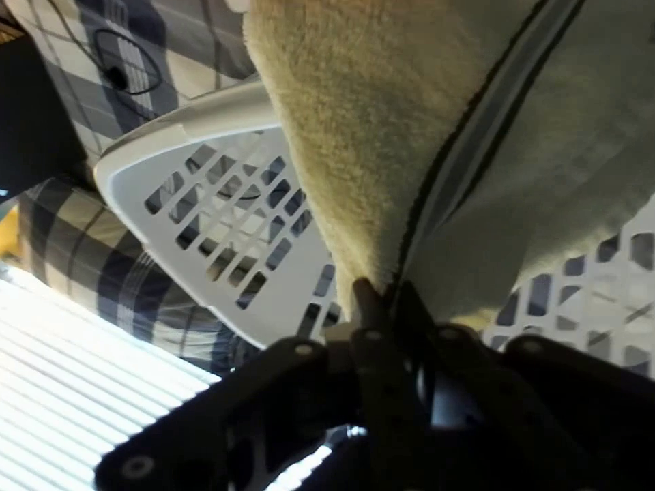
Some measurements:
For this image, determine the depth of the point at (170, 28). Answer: I'd estimate 66.8 cm.
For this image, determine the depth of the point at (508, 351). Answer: I'd estimate 12.6 cm.
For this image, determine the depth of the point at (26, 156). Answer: I'd estimate 104.7 cm.
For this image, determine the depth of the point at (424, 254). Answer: I'd estimate 16.4 cm.
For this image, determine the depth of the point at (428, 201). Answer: I'd estimate 15.4 cm.
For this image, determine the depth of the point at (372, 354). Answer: I'd estimate 11.8 cm.
